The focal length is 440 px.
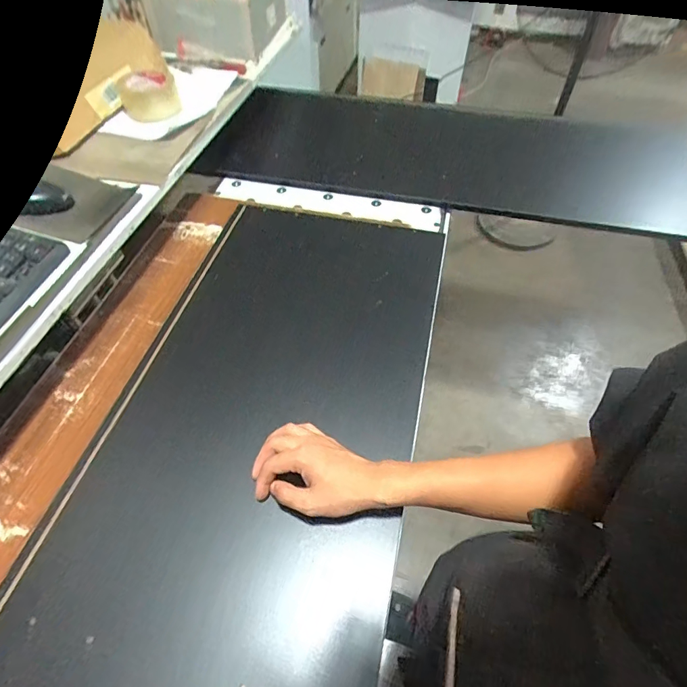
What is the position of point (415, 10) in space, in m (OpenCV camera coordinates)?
(0.225, -1.042, 1.362)

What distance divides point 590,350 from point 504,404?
0.503m

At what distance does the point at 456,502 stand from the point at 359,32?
1818 millimetres

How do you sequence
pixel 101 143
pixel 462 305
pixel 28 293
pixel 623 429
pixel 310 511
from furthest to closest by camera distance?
pixel 462 305 → pixel 101 143 → pixel 28 293 → pixel 310 511 → pixel 623 429

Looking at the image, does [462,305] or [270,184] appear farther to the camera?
[462,305]

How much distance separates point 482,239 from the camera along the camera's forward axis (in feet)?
6.774

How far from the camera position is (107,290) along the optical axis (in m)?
0.720

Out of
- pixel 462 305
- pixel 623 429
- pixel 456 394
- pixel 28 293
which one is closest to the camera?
pixel 623 429

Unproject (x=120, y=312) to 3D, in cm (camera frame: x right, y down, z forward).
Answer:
(-35.6, -4.9, 69.5)

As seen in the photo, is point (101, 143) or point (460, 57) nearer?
point (101, 143)

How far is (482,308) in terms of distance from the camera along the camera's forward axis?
1.870 metres

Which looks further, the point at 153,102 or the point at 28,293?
the point at 153,102

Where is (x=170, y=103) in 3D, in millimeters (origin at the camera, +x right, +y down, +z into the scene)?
(-312, -433, 787)

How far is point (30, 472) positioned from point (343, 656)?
0.432m

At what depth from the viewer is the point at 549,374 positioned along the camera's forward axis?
5.618 ft

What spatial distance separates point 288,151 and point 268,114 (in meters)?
0.087

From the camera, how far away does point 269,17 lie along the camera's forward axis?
92.5 cm

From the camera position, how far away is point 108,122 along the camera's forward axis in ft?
2.583

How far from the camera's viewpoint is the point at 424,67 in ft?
5.656

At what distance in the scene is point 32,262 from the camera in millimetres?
552

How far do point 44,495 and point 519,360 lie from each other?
1627 mm

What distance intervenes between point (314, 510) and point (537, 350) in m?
1.561

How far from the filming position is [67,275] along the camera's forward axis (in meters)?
0.575
